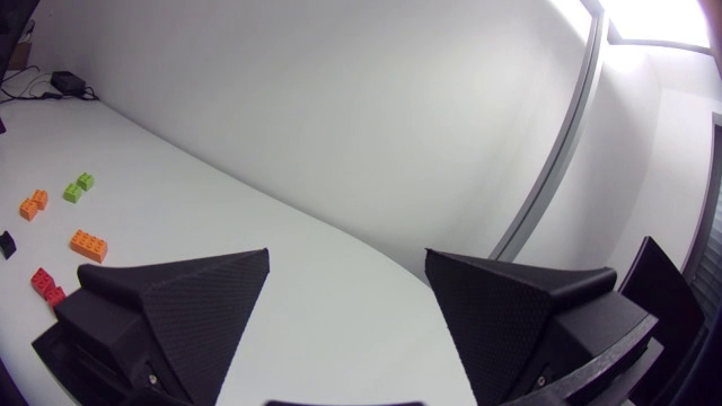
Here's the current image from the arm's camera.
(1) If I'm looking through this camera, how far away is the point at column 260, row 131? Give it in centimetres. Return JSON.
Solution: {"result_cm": 71.5}
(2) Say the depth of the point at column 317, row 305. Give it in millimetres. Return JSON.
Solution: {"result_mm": 445}
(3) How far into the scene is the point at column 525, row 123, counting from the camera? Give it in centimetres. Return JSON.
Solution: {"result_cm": 72.4}
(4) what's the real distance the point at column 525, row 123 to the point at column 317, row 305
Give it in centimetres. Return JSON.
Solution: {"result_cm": 85.1}
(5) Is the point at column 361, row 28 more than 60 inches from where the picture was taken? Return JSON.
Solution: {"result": false}
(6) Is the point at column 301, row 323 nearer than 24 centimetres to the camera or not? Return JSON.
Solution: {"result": false}
